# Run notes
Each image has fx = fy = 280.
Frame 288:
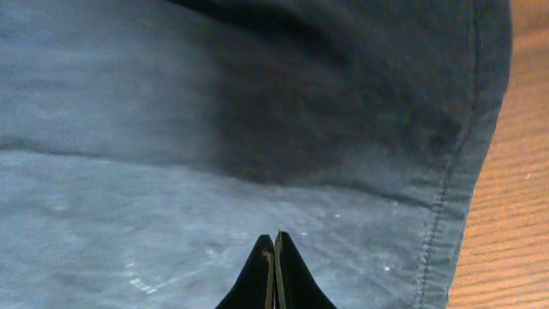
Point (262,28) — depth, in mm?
about 115 mm
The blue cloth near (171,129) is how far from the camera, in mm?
about 126 mm
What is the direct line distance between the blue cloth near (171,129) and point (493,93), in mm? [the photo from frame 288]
about 142 mm
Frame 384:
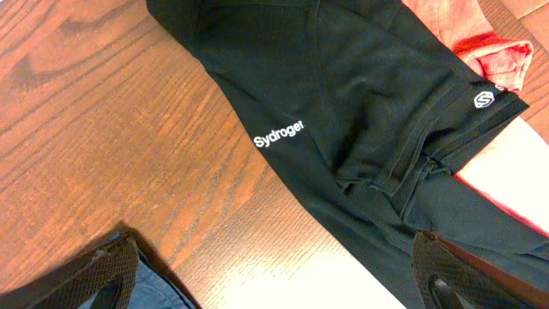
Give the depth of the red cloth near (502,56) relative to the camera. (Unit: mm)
about 289 mm
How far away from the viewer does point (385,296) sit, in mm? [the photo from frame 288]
about 143 mm
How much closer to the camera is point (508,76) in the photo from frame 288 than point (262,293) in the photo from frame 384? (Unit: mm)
195 mm
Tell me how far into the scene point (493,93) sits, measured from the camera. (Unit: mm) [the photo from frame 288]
about 119 mm
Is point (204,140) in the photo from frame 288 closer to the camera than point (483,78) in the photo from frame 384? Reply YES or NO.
YES
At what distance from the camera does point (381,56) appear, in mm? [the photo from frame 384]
about 294 mm
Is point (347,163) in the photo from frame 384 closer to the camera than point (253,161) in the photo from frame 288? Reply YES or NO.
NO
